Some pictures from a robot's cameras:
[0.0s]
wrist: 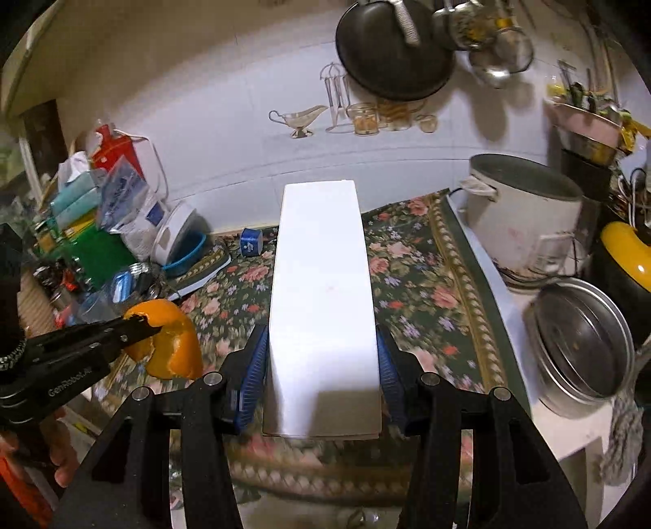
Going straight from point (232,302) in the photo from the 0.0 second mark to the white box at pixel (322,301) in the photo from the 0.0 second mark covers 40.8 cm.
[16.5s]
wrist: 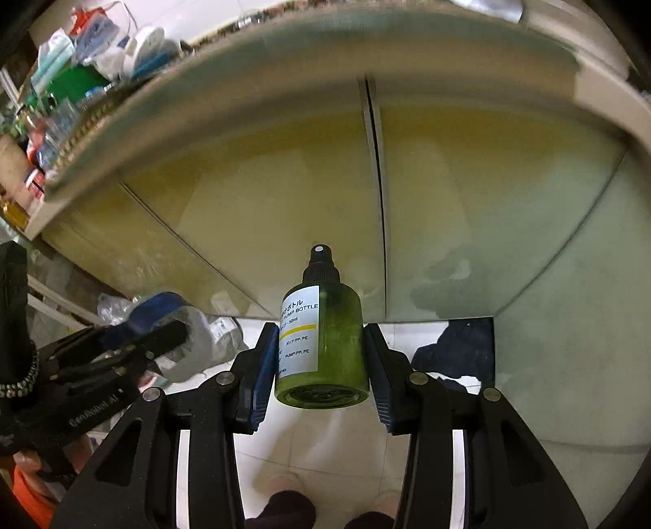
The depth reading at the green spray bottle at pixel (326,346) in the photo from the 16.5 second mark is 9.0 cm.
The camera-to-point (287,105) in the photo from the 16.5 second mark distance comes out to 16.2 cm.
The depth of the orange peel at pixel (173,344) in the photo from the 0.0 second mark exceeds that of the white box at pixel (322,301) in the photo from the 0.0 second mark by 2.0 cm.
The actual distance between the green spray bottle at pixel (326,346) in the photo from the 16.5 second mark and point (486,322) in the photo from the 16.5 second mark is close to 72.6 cm.
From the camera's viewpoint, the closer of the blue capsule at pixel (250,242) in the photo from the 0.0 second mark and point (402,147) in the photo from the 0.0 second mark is point (402,147) in the photo from the 0.0 second mark.
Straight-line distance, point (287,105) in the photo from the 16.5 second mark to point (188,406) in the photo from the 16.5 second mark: 19.7 cm.
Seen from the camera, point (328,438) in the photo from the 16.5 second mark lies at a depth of 60.8 cm.
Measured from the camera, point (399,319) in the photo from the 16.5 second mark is 63.6 cm away.
